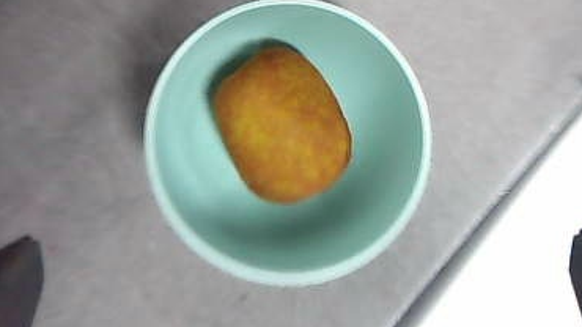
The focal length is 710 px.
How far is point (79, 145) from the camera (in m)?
0.342
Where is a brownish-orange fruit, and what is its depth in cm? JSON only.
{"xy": [285, 131], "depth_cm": 31.3}
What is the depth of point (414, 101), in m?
0.312
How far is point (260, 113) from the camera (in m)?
0.314
